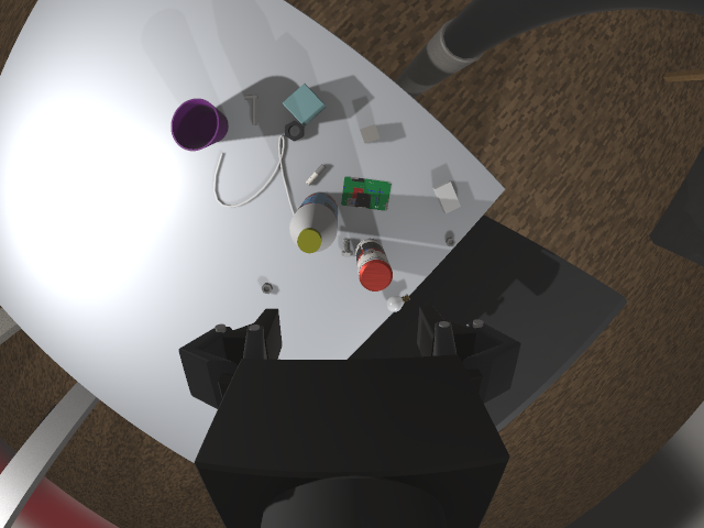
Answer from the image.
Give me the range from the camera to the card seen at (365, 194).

I'd say 0.622 m.

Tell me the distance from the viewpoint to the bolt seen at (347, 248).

Estimated at 0.640 m.

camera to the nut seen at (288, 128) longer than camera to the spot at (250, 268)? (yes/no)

No.

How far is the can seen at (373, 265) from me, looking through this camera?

Around 0.526 m.

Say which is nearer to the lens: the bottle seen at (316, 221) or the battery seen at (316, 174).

The bottle, it seems.

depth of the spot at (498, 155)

Maybe 1.444 m.

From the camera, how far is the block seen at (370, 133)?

0.562 m from the camera.

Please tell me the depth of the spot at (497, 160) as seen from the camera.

About 1.450 m.

